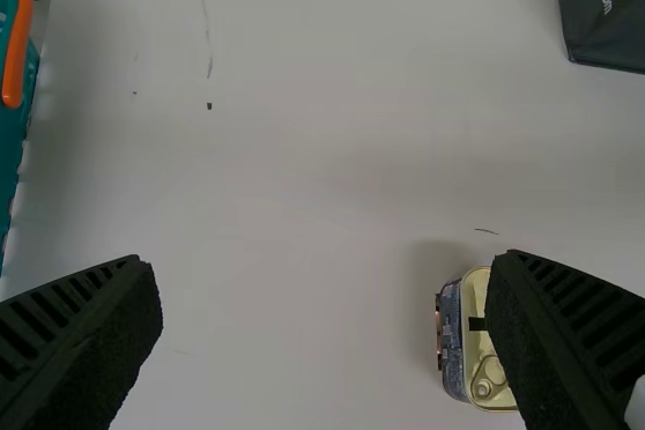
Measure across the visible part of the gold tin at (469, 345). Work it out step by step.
Real size ≈ 9.0 cm
Endpoints: (456, 279), (482, 410)
Size in pixels = √((482 - 456)² + (410 - 279)²) = 134 px
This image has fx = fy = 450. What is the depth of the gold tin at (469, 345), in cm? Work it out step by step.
Depth = focal length · real size / size in pixels = 450 · 9.0 / 134 = 30.2 cm
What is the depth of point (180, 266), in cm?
33.1
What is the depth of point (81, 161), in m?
0.335
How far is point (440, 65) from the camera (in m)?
0.431
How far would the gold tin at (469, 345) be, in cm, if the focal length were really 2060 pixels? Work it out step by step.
Depth = focal length · real size / size in pixels = 2060 · 9.0 / 134 = 138.4 cm
